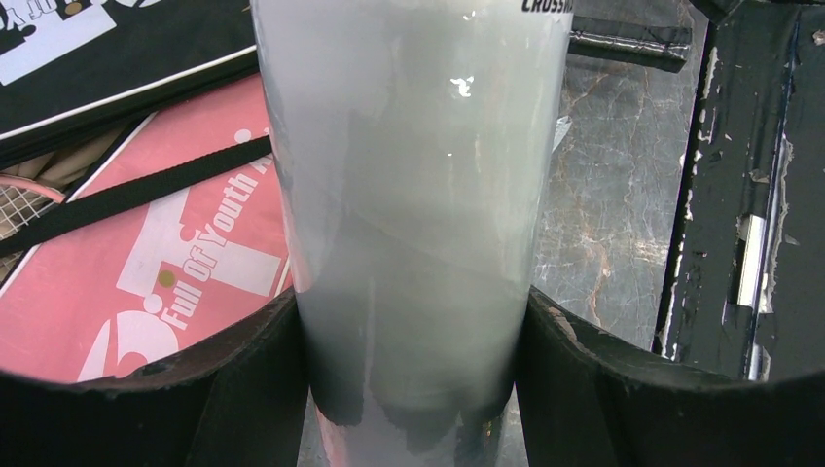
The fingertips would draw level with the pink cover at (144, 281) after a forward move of 3.0 in.
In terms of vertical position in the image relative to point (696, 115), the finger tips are further down.
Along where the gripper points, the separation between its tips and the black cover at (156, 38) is 8.5 in.
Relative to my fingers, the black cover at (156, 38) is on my left.
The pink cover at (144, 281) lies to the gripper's left.
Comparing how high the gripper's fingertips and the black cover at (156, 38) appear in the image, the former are lower.
